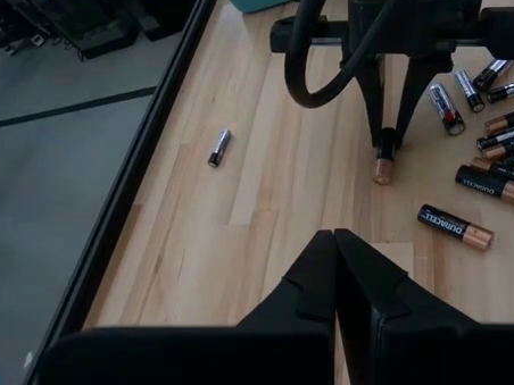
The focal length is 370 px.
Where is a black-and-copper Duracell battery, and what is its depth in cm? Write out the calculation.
Pixel: (477, 236)
Edges: (418, 212), (491, 243)
Apparent span = √((491 − 418)² + (243 − 212)²) = 79 px
Physical span ≈ 4.9 cm
Distance = focal length × physical span ÷ apparent span = 370 × 4.9 ÷ 79 = 22.9 cm
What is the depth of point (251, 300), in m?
0.286
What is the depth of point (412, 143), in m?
0.303
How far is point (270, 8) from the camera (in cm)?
49.9
